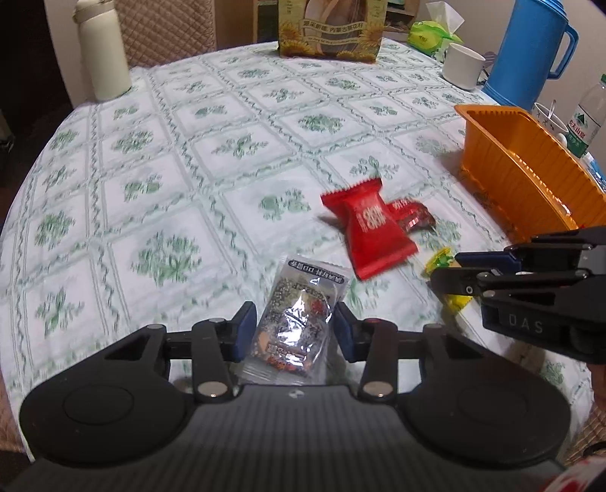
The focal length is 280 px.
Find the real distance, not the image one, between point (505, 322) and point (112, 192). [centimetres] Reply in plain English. The segment joining point (505, 322) and point (112, 192) has a length of 31.3 centimetres.
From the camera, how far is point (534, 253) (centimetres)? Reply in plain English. From the lens, point (534, 253) is about 14.8 centimetres away.
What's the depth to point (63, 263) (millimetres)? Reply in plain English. From the viewpoint of this photo, point (63, 263) is 176 millimetres away.
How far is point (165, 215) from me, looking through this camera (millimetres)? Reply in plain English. The z-distance from the camera to point (165, 215) is 210 millimetres.
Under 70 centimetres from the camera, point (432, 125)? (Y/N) Y
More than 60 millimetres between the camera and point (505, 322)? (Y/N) Y
